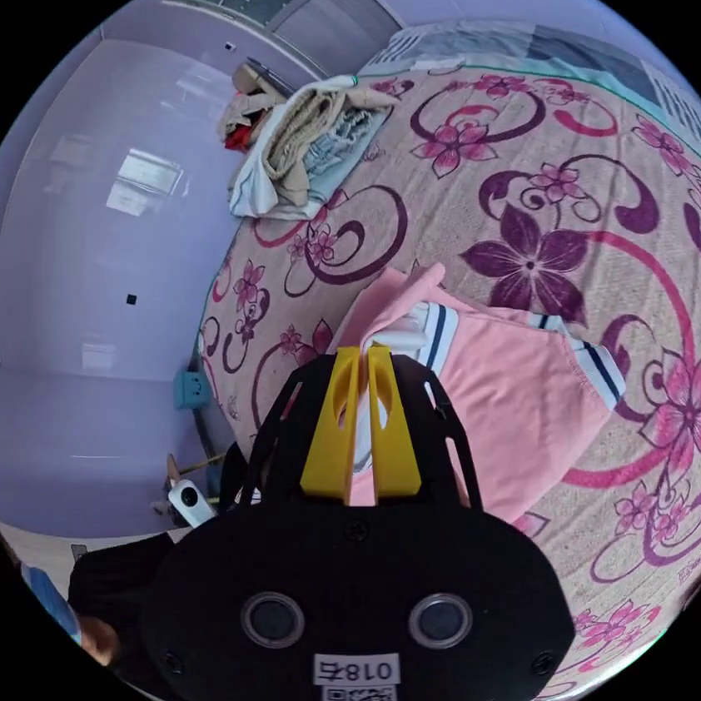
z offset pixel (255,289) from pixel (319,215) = 106 mm.
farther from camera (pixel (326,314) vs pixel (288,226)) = Pixel (288,226).
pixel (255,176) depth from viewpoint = 355 mm.
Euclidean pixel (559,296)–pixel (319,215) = 467 mm.
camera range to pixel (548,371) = 194 mm.
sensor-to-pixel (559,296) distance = 192 mm.
